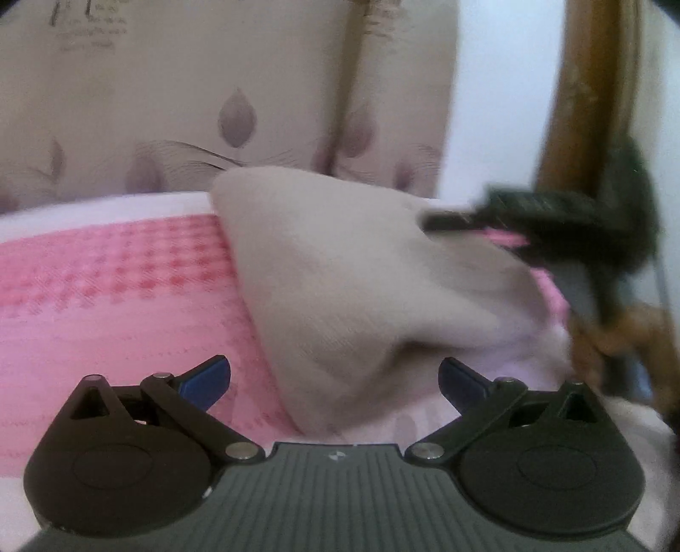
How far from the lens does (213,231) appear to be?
302 millimetres

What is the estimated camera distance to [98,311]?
167 mm

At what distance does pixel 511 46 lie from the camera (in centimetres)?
46.7

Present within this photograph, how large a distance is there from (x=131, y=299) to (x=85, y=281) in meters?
0.06

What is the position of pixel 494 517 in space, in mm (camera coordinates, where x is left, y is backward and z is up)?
(-27, -36, -40)

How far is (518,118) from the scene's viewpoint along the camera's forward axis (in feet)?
1.94

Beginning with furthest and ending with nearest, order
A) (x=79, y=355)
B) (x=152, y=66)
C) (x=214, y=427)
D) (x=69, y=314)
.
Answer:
(x=152, y=66), (x=69, y=314), (x=79, y=355), (x=214, y=427)

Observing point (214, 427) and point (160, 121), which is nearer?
point (214, 427)

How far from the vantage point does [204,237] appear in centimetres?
28.9

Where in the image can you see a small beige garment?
(361, 276)

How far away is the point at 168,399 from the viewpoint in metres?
0.08

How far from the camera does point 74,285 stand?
0.18 m

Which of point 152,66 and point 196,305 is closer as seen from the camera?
point 196,305

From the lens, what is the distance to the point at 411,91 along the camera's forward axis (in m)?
0.44

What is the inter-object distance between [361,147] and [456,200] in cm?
30.3

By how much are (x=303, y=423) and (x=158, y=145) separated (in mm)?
400

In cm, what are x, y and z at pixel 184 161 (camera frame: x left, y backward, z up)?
(21.1, -38.0, 16.7)

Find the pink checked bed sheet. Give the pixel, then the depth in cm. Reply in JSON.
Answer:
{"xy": [106, 276], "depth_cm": 20.4}

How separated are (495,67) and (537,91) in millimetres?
196
